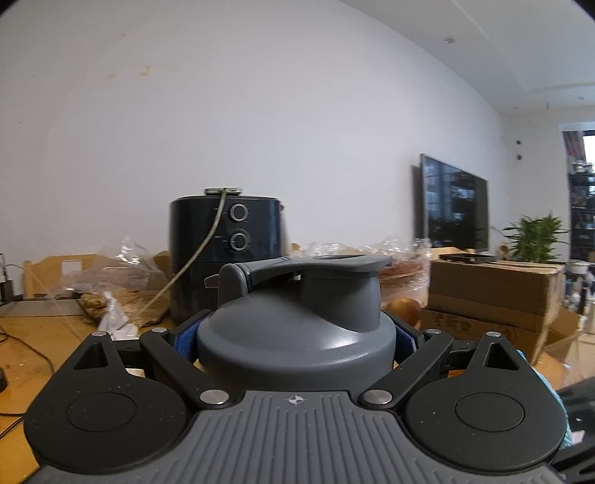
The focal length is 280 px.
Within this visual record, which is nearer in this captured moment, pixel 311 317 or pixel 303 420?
pixel 303 420

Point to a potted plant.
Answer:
[535, 238]

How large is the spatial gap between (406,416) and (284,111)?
3.869 ft

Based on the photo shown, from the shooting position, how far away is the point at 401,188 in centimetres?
140.3

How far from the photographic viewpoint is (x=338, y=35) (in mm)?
1157

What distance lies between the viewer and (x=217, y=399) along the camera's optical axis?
2.38 inches

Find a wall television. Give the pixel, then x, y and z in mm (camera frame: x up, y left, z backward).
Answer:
[454, 209], at (267, -1024, -1559)

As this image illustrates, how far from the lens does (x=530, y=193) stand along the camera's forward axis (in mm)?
2178

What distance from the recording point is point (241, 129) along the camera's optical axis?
974 millimetres

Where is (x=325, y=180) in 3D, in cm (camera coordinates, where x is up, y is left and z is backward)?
(30.7, -13.3, -116.8)

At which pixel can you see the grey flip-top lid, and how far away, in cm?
[298, 316], 9.5 cm

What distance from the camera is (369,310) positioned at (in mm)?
94

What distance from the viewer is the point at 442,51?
148.4 cm

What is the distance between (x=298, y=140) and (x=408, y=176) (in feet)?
2.33

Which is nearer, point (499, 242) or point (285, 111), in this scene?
point (285, 111)

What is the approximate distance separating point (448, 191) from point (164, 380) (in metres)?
1.80

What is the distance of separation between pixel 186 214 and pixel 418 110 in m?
1.60

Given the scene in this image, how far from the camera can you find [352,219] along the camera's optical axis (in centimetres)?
125.3

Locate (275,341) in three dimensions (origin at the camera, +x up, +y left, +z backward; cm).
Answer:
(-3.0, 0.7, -8.9)

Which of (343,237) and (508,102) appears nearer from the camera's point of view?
(343,237)
